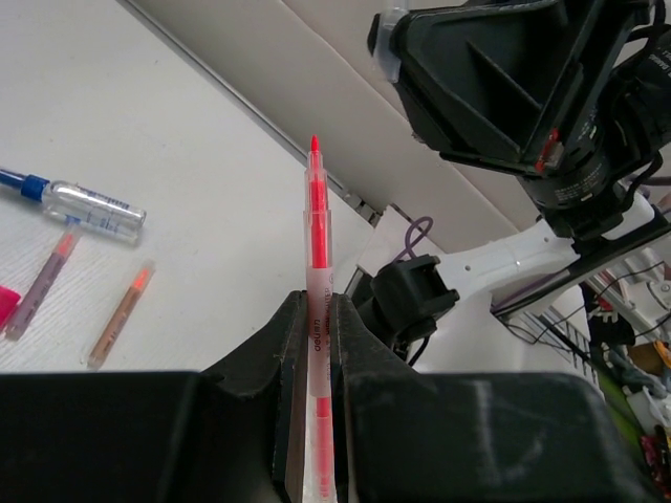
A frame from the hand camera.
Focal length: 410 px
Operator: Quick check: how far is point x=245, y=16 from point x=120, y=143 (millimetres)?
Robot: 322 mm or so.
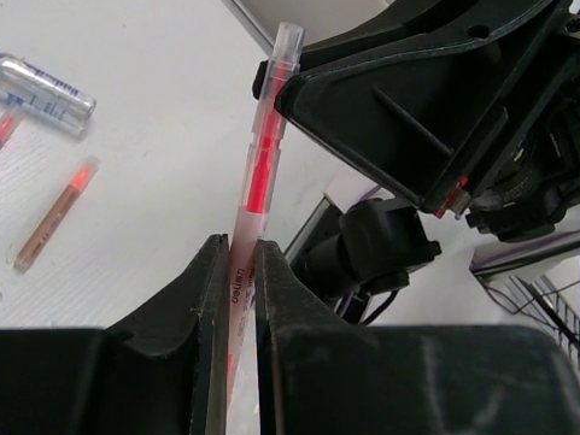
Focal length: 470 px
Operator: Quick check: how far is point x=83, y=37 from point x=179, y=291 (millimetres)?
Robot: 460 mm or so.
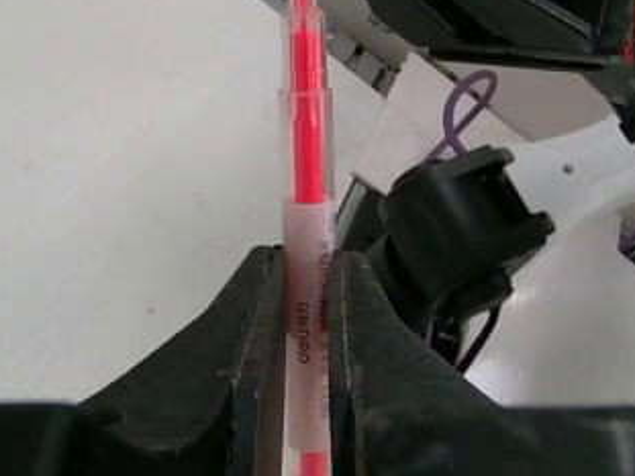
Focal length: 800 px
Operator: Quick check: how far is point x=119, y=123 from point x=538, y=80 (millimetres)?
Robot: 405 mm or so.
